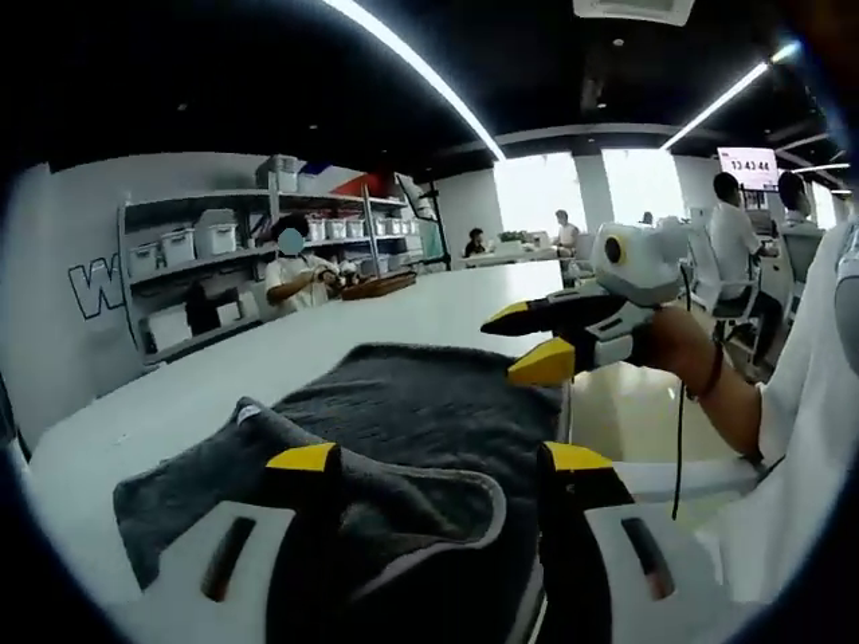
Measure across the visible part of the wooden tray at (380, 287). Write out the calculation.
True span ≈ 39.2 cm
Opposite edges: (341, 296), (415, 279)
Apparent span = √((415 − 341)² + (296 − 279)²) = 76 px
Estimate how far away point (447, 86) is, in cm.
201.0
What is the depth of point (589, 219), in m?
4.405
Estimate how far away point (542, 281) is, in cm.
95.0
